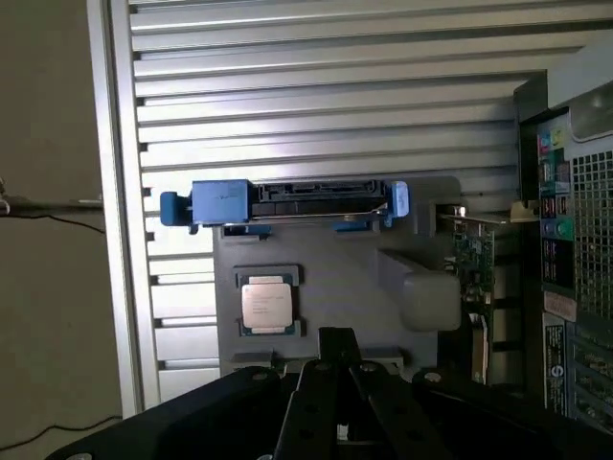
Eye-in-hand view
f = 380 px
Camera distance of point (510, 88)? [meters] Digits only.
Answer:
0.324
Estimate depth: the cpu at (266, 307). [meters] Digits only.
Answer:
0.319
Given 2 m, is point (85, 298) nearer the camera than that?
Answer:
yep
What distance separates point (578, 332) from the camera? [meters] Digits only.
Answer:
0.288
Which is closest to the camera between point (241, 172) and point (455, 210)?
Answer:
point (455, 210)
Estimate the camera's range to point (122, 332). [meters] Digits only.
Answer:
0.341
So is point (234, 230) further from the camera than 0.6 m, would you say?
Answer:
nope
